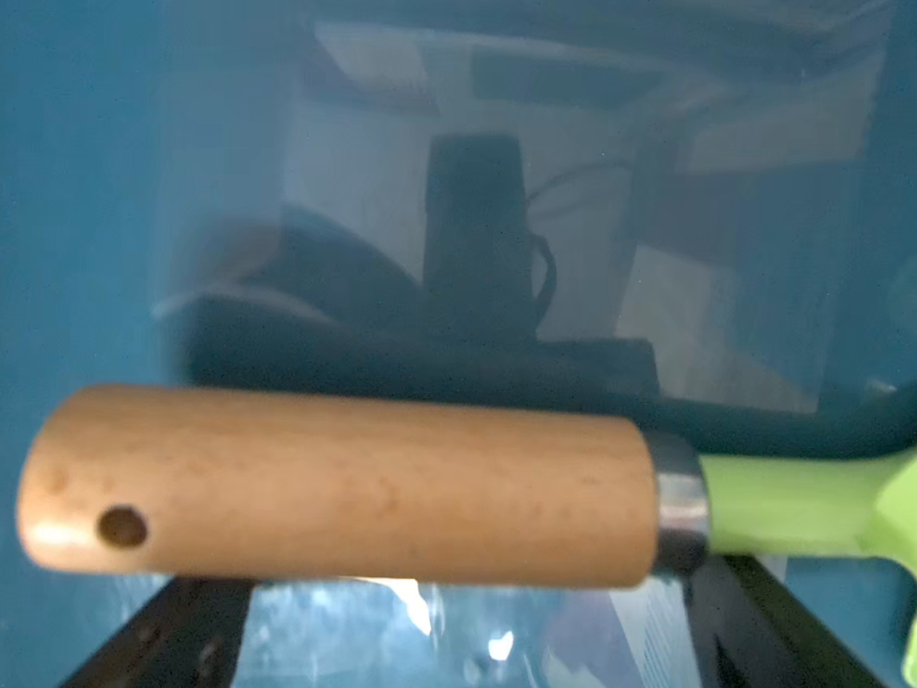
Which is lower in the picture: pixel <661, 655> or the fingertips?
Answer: pixel <661, 655>
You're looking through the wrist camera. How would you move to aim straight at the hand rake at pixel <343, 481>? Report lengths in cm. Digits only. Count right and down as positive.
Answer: [-1.8, -3.2]
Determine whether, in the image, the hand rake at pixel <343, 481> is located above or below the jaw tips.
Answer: above
